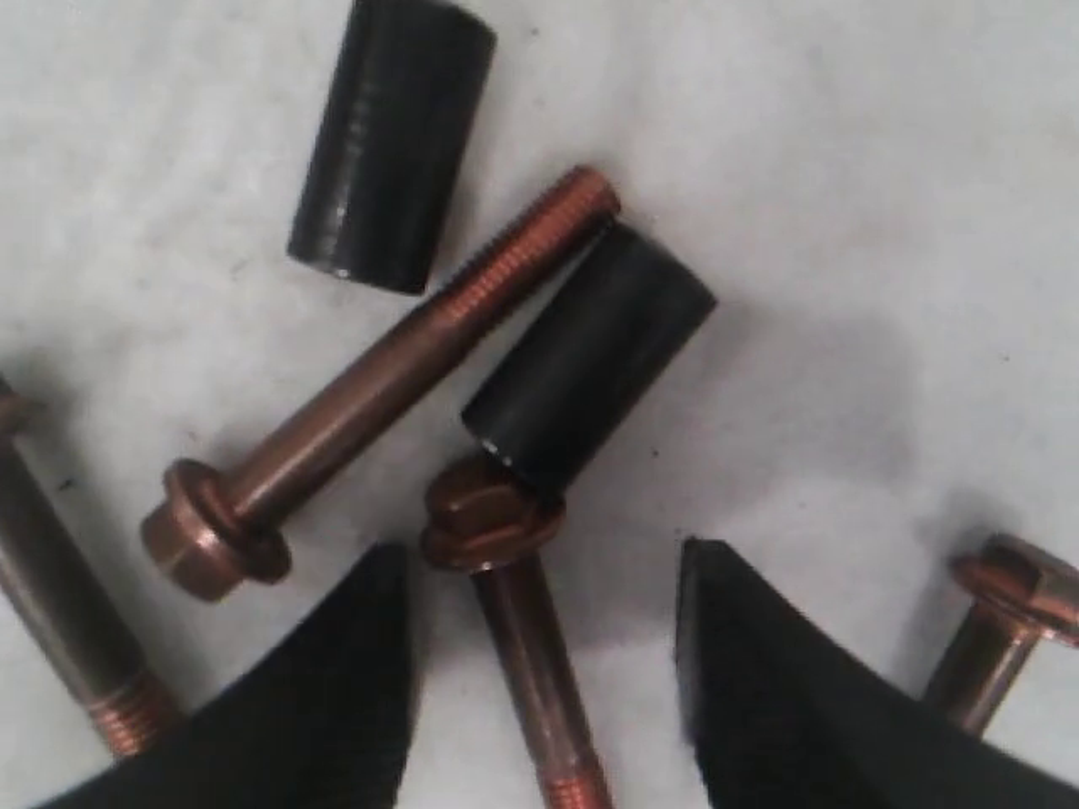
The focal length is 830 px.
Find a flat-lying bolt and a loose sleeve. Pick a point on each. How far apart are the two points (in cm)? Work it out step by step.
Flat-lying bolt: at (533, 659), depth ≈ 12.1 cm
Loose sleeve: at (592, 363), depth ≈ 10.7 cm
Gap in the image plane ≈ 4.4 cm
Depth gap = 12.1 - 10.7 = 1.4 cm
Straight-line distance = √(gap in the image plane² + depth gap²) = √(4.4² + 1.4²) = 4.6 cm
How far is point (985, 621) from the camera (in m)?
0.127
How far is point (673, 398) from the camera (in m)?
0.127
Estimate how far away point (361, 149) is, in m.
0.099
